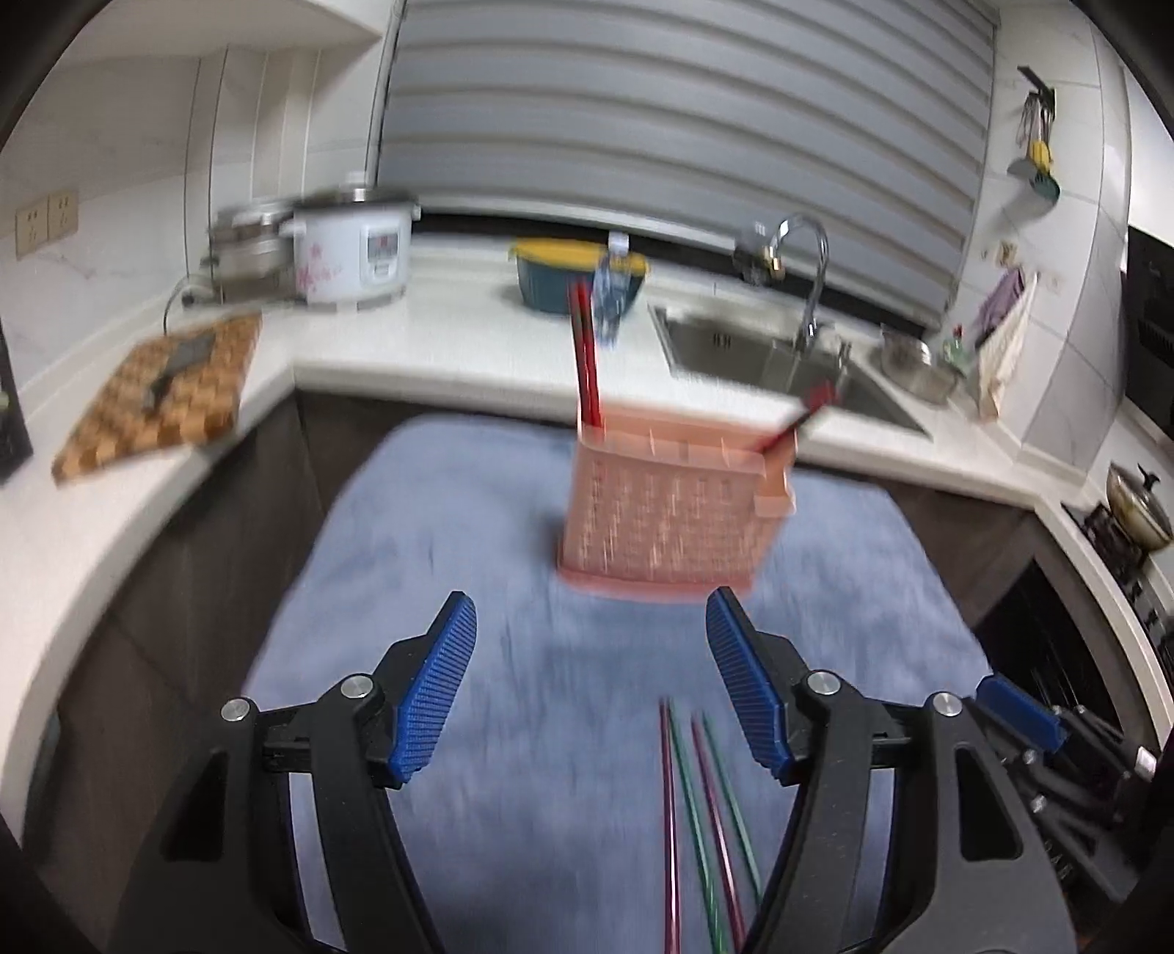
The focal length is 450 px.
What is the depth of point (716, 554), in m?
0.362
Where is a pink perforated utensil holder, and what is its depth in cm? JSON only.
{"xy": [679, 511], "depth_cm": 33.3}
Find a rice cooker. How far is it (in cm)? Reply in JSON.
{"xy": [352, 236], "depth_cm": 62.9}
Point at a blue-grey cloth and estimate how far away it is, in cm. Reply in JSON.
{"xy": [532, 820], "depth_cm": 21.5}
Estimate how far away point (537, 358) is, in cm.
64.1
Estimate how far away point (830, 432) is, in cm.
61.7
